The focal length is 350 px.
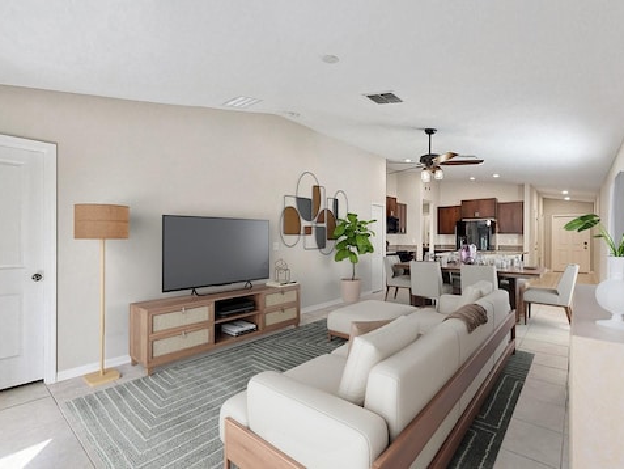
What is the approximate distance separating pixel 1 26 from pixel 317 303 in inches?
197

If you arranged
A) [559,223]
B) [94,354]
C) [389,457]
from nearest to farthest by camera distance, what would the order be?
[389,457], [94,354], [559,223]

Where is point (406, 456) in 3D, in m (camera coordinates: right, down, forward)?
(0.37, 0.90, 1.45)

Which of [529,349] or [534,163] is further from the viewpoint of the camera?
[534,163]

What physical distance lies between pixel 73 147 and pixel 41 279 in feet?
4.02

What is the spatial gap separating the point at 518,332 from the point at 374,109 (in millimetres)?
3407

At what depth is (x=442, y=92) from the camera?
3.38 meters

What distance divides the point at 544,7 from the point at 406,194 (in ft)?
26.6

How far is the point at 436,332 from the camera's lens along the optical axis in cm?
205

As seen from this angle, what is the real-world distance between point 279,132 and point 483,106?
2719 mm

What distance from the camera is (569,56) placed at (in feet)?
8.21

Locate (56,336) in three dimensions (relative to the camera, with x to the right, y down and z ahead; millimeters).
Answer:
(-2296, 911, 2972)

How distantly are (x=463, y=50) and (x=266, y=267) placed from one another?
3211 millimetres

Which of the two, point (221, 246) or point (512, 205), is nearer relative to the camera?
point (221, 246)

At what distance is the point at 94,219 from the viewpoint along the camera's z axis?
111 inches

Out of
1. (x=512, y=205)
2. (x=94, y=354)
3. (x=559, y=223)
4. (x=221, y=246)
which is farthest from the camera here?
(x=559, y=223)

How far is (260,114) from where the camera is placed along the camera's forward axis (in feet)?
16.2

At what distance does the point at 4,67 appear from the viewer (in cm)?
234

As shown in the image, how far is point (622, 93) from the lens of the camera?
3030mm

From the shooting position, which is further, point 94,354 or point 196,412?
point 94,354

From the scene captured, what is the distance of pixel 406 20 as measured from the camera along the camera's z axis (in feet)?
7.08

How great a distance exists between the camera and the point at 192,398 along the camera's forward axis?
8.95 feet

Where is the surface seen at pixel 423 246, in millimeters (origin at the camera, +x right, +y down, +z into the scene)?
(3137, 356, 10315)
